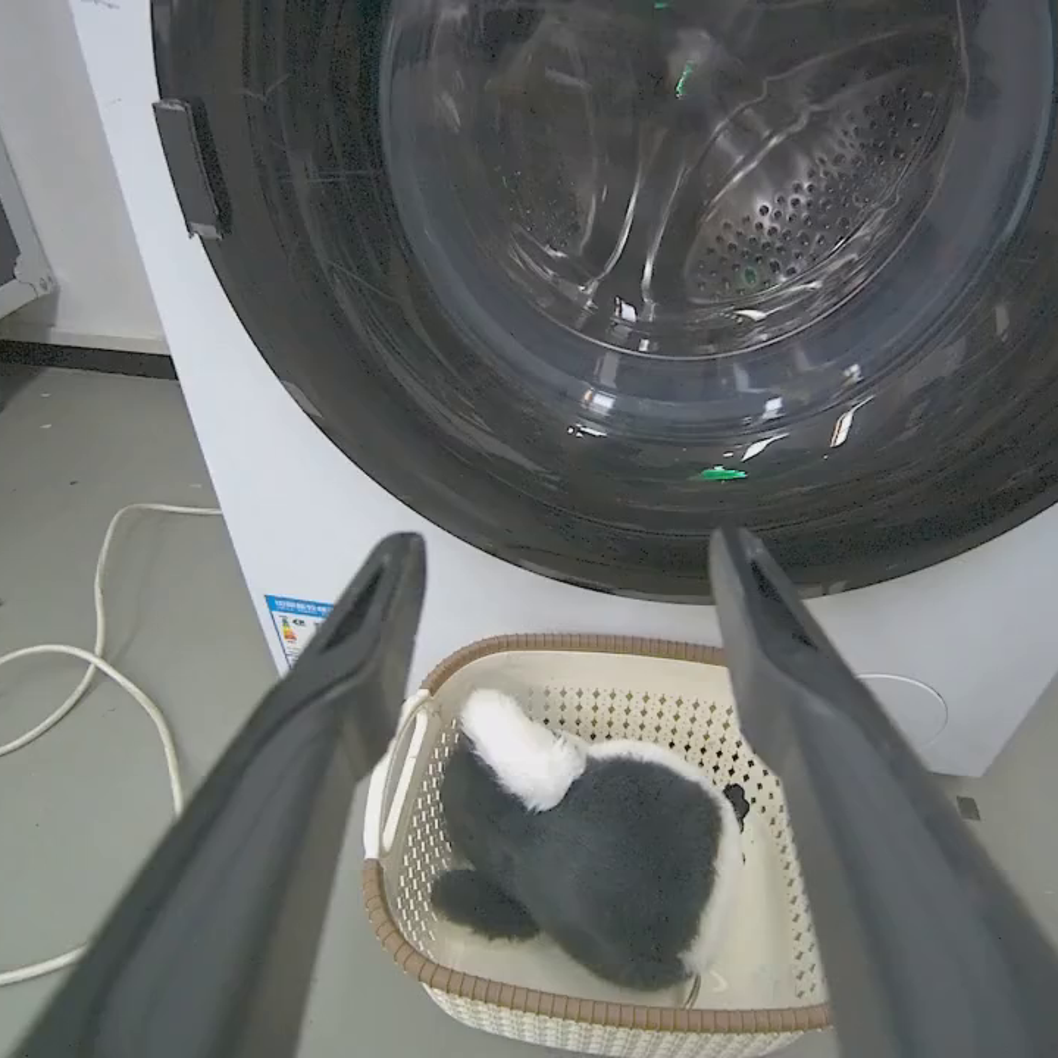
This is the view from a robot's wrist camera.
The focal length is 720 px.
Depth of the black-and-white plush toy from the viewer (meters)? Digits only.
0.449
What's the overall length of the black-and-white plush toy (meters)? Digits only.
0.205
please estimate depth for the basket at (601,685)
Give it in meters. Digits only.
0.542
